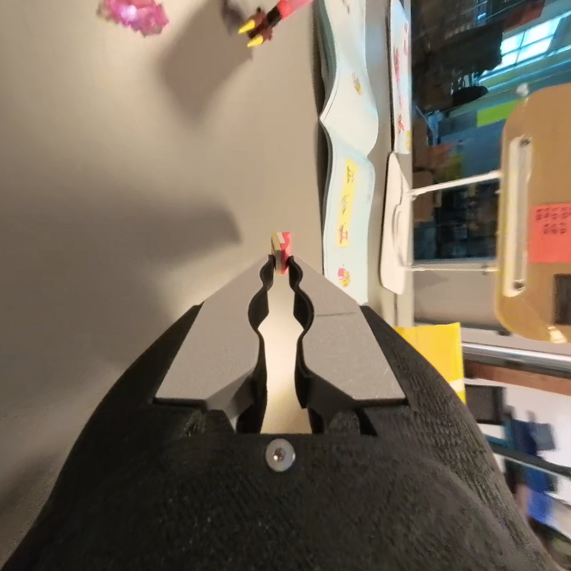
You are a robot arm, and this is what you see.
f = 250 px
deeper object, the spot at pixel (510, 445) vs the spot at pixel (399, 166) = the spot at pixel (510, 445)
viewer distance to the spot at pixel (246, 492) = 5 cm
more distant of the spot at pixel (534, 61) / the spot at pixel (324, 529) = the spot at pixel (534, 61)
depth reading for the spot at pixel (453, 82) = 359 cm
camera range to the spot at pixel (458, 447) = 6 cm
